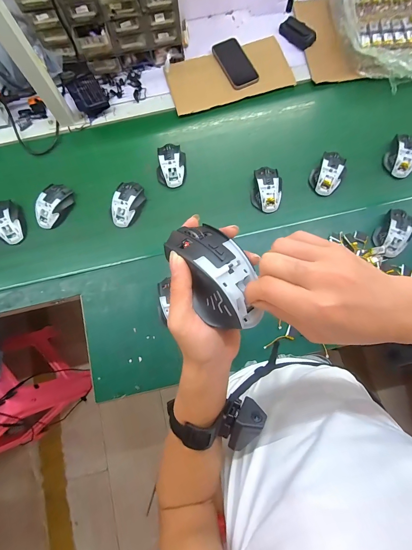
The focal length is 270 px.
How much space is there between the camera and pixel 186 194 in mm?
803

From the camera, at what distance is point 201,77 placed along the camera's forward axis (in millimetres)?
757

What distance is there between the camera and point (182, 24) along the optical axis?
0.806 metres

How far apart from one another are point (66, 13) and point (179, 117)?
32.5 cm

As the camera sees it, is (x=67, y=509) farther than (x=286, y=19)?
Yes

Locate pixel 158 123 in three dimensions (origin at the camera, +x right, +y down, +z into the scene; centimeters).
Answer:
(-13.2, -42.5, 75.8)

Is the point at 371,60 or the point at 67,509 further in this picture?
the point at 67,509

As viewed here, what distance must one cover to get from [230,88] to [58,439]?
1.635 metres

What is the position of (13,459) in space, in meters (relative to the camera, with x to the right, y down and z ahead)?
(-0.911, 0.873, 1.281)

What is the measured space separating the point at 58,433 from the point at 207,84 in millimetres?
1594

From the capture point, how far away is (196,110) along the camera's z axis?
750 mm

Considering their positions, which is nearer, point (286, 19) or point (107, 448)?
point (286, 19)

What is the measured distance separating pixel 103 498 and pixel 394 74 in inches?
77.90

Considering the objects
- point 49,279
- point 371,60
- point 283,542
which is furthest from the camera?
point 371,60

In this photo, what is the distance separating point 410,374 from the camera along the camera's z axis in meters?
1.248

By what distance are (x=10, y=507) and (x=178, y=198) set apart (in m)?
1.634

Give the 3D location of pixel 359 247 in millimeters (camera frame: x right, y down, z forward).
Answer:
(368, -66, 646)

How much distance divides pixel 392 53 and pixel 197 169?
22.97 inches

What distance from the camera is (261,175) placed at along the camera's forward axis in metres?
0.676

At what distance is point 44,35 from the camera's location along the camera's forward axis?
0.664 metres

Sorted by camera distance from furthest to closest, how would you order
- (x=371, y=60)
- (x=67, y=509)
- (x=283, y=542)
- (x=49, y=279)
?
(x=67, y=509)
(x=371, y=60)
(x=49, y=279)
(x=283, y=542)

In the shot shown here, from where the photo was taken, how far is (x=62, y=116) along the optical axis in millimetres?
709

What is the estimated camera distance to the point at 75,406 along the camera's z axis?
4.328 feet
